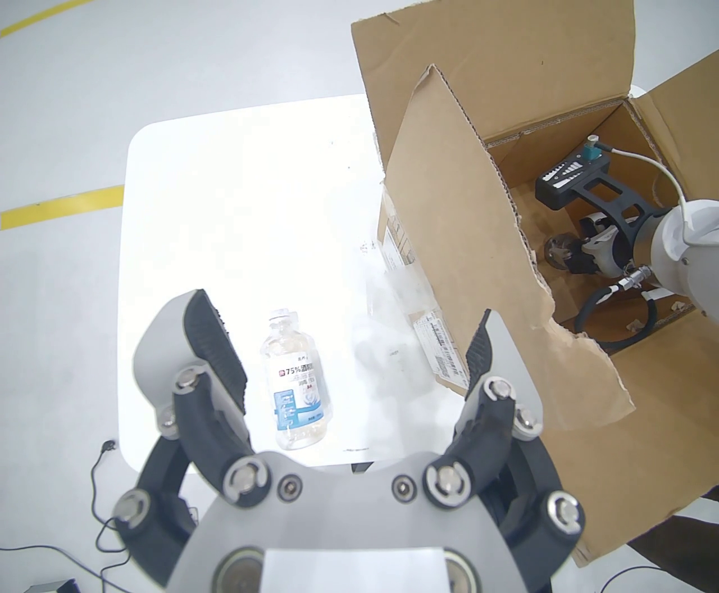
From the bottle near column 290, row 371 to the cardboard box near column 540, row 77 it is 42cm.
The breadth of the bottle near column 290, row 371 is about 6cm.
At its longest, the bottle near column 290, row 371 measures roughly 18cm.
